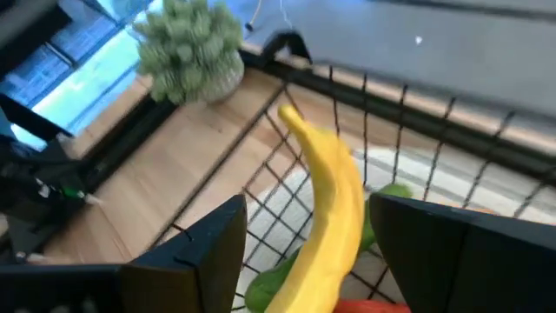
The surface at (88, 236) from the yellow banana at (334, 200), distance, in millimetres? Format: JSON
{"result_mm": 374}
which is deeper the surface at (126, 215) or the yellow banana at (334, 200)
Format: JSON
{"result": "surface at (126, 215)"}
Check: the surface at (141, 23) nearer than 150 millimetres to camera? Format: JSON
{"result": false}
The surface at (282, 172) or the surface at (88, 236): which one is farther away from the camera? Format: JSON
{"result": "surface at (88, 236)"}
Depth difference? the surface at (329, 13) vs. the surface at (314, 74). [millimetres] Format: JSON
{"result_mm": 1441}
I want to know how far the surface at (329, 13) is from the surface at (144, 242). [millimetres] Format: JSON
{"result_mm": 1875}
